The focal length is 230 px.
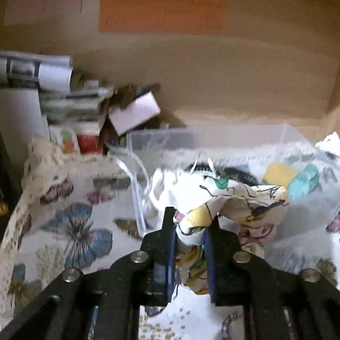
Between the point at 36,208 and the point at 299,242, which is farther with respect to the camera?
the point at 36,208

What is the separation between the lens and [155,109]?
322 mm

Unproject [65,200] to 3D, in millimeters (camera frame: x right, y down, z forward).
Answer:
(-140, 42, 278)

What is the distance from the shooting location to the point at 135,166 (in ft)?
0.78

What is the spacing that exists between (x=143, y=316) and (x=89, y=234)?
111mm

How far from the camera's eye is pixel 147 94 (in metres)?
0.31

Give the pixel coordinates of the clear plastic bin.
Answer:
(264, 155)

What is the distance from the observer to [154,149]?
32.0 centimetres

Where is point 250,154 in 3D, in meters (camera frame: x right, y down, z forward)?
(0.137, -0.027, 0.369)

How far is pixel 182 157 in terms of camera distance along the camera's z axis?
344mm

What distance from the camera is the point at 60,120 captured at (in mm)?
255

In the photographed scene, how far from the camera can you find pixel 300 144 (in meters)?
0.30

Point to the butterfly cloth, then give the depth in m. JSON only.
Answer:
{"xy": [70, 220], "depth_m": 0.243}

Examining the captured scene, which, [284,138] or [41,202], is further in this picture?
[284,138]

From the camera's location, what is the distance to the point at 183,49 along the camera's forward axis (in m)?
0.34

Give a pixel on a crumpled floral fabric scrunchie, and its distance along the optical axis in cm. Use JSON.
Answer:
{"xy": [228, 202], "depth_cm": 10.5}

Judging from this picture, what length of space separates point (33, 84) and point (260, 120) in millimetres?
427

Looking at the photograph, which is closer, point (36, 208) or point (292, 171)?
point (36, 208)

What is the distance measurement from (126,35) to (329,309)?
38.9 centimetres

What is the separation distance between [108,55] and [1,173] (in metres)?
0.24
